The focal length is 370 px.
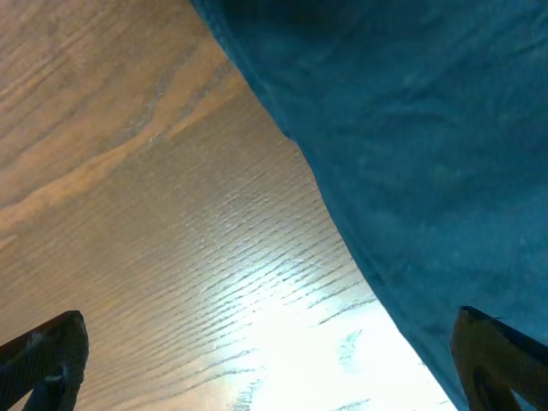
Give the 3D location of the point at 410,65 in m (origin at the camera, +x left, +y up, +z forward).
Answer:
(-0.081, 0.083, 0.220)

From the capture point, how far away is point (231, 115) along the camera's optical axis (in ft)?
0.78

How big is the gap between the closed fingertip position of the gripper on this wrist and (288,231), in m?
0.16

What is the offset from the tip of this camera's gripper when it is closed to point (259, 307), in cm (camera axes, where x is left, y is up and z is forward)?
(0.8, -3.8, 16.9)

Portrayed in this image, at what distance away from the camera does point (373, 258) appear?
0.25 meters

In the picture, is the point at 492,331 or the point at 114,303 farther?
the point at 114,303

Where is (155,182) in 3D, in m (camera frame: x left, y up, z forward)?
(0.081, 0.016, 0.251)

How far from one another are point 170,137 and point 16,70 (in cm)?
11.4

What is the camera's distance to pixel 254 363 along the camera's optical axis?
274mm

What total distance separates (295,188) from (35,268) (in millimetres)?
204

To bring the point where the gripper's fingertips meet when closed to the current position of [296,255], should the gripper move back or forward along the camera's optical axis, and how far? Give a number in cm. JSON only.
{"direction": "forward", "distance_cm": 15.9}

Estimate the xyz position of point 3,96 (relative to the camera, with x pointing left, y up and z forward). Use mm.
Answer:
(185, 75, 247)

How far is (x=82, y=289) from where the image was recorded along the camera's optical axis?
0.27 m

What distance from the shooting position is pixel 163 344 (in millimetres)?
278

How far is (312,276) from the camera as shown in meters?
0.26

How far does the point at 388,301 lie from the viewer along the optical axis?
25.3cm

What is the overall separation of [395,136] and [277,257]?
0.359 feet

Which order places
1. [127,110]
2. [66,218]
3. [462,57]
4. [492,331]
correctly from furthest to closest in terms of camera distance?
[66,218] > [127,110] > [462,57] > [492,331]

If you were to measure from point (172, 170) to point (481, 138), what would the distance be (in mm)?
195

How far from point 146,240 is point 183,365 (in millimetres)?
102

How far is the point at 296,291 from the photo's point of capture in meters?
0.26

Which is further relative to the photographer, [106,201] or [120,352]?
[120,352]

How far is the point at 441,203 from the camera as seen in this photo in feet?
0.77

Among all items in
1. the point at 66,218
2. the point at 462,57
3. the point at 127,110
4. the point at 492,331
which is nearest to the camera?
the point at 492,331

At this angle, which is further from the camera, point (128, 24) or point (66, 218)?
point (66, 218)

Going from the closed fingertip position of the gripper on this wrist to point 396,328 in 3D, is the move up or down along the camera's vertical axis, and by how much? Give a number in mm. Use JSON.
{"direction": "down", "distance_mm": 51}

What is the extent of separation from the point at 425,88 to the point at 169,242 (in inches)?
7.62
